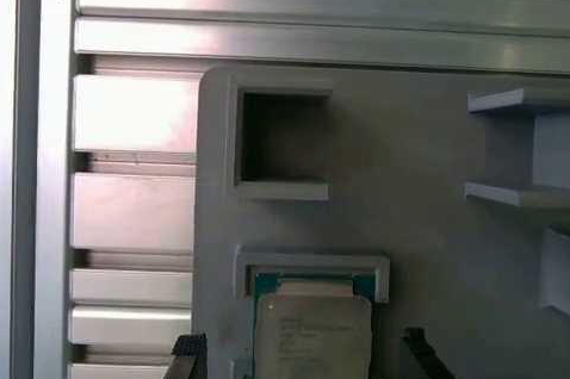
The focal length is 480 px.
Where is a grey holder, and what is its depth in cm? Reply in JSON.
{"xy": [552, 138], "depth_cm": 17.7}
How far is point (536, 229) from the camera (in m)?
0.191
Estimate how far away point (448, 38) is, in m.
0.193
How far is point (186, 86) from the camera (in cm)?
19.2
